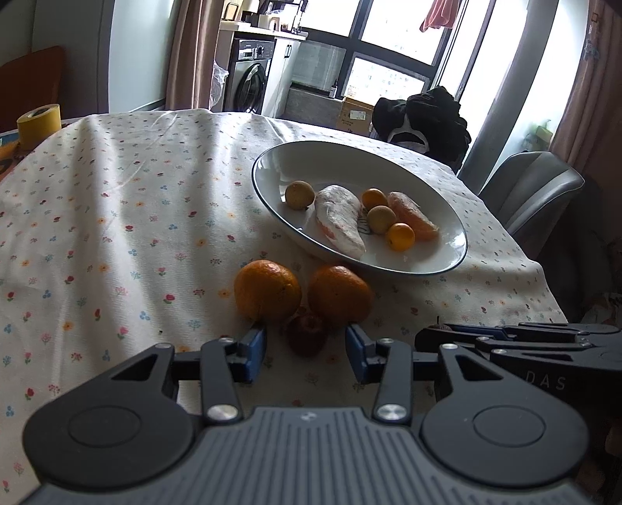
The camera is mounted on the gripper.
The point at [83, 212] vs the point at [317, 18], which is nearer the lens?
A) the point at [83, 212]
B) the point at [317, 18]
A
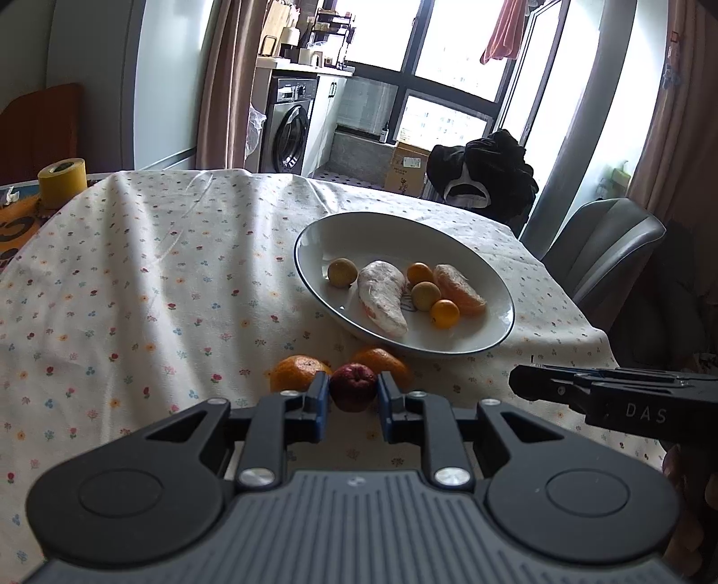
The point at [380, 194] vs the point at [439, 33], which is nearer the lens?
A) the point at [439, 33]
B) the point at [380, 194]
B
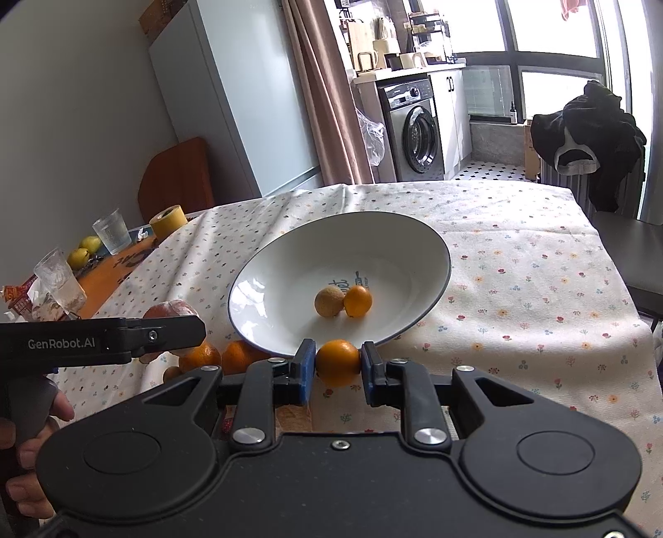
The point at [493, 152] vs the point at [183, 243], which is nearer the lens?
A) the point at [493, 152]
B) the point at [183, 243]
B
